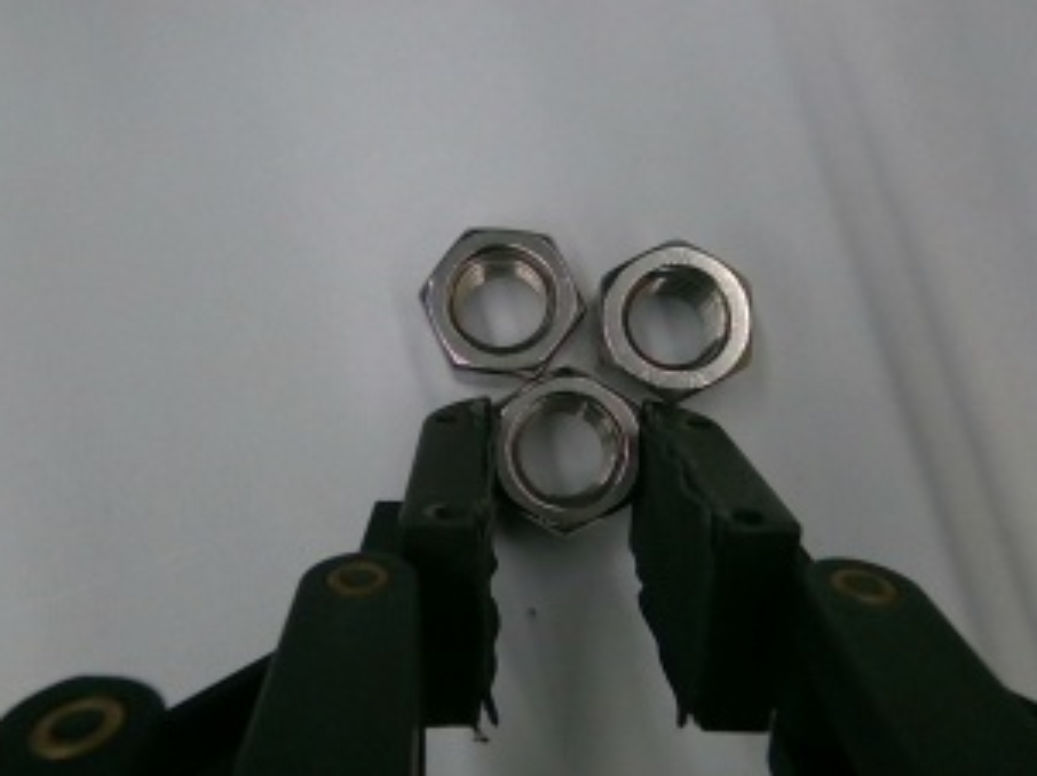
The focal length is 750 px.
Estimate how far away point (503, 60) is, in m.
0.12
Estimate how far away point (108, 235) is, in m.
0.12
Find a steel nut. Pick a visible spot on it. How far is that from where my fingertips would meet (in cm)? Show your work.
Where the fingertips would meet: at (549, 448), depth ~ 11.2 cm
Steel nut: at (564, 393), depth ~ 9.1 cm
Forward = object depth - fingertip depth = 9.1 - 11.2 = -2.1 cm
Right of the fingertips ~ 0.0 cm
Down from the fingertips ~ -0.8 cm
Distance = sqrt(forward**2 + right**2 + down**2) = sqrt((-2.1)**2 + 0.0**2 + (-0.8)**2) = 2.2 cm
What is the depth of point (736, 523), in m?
0.07
